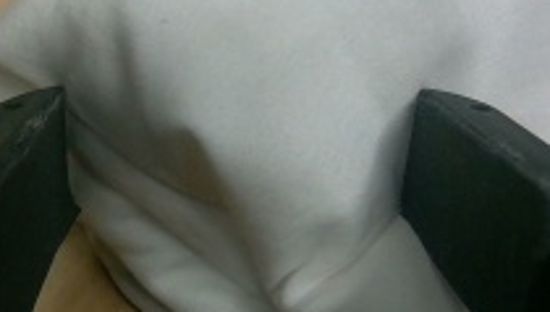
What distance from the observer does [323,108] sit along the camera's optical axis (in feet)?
0.303

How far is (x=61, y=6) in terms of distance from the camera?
0.087 m

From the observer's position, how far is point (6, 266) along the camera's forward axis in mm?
67

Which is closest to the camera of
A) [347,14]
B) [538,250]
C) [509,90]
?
[538,250]

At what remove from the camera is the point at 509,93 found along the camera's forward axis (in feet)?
0.388

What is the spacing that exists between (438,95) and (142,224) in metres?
0.054

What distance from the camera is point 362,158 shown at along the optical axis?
94mm

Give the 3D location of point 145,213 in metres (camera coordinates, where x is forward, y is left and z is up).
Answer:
(0.096, 0.022, -0.010)

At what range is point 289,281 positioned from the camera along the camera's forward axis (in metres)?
0.090

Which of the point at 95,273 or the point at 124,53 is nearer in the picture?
the point at 124,53

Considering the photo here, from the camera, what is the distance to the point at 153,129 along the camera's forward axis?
87 millimetres

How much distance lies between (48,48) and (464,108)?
0.222 feet

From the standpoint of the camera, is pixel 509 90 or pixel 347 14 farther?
pixel 509 90

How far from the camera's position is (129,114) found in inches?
3.48

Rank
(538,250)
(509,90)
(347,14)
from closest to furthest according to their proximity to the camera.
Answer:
(538,250) < (347,14) < (509,90)

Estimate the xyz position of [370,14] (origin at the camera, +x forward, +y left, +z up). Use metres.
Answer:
(0.100, -0.016, 0.024)

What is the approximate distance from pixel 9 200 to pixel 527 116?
0.097 meters

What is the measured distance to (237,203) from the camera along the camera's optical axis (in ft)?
0.286

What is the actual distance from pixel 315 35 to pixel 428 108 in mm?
22

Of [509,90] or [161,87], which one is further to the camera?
[509,90]

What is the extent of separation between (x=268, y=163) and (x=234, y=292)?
23 millimetres

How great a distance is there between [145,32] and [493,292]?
6.0 centimetres

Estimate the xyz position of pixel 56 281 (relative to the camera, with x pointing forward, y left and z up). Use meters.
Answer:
(0.111, 0.044, -0.025)
